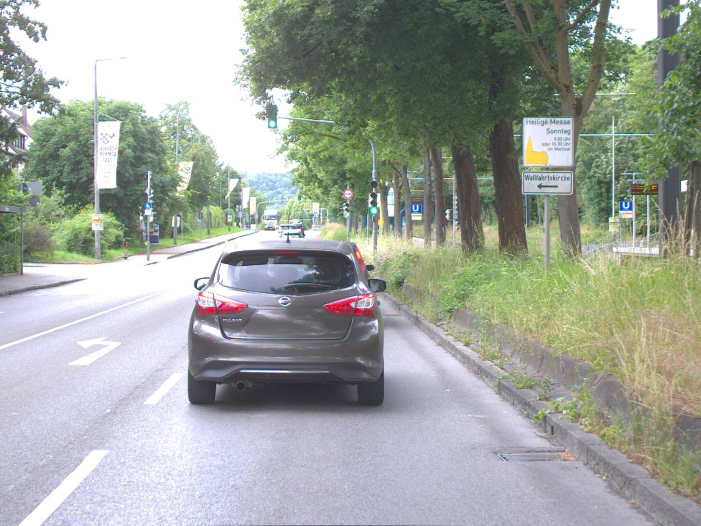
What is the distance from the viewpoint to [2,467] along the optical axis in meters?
9.77

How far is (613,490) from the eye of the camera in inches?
362

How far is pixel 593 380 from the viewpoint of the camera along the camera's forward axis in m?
12.4

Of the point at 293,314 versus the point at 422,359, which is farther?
the point at 422,359

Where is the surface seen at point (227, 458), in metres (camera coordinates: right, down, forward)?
(-0.86, 1.35, 10.46)

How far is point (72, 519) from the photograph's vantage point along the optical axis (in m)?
8.06

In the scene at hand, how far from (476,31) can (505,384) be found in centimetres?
1659

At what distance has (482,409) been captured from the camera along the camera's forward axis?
1352 centimetres

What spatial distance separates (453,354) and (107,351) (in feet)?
14.8

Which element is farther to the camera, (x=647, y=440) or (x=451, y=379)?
(x=451, y=379)

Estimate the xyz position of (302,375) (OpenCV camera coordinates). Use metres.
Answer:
(-0.40, 0.94, 12.64)

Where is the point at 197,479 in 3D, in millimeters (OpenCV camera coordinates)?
(-973, 1363, 9518)

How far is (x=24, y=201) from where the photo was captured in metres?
51.6

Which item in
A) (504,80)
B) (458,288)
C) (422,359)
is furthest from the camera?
(504,80)

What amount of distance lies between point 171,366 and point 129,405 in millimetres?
4121

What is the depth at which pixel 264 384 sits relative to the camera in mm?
12614

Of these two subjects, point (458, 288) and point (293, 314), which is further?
point (458, 288)

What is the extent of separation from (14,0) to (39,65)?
2.65 m

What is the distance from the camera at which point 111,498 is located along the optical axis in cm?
875

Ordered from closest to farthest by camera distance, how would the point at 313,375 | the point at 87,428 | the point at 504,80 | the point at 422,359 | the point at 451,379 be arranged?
1. the point at 87,428
2. the point at 313,375
3. the point at 451,379
4. the point at 422,359
5. the point at 504,80

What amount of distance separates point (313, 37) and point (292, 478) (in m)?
23.6

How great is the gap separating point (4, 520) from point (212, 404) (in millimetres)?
5169

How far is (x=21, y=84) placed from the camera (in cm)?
4508
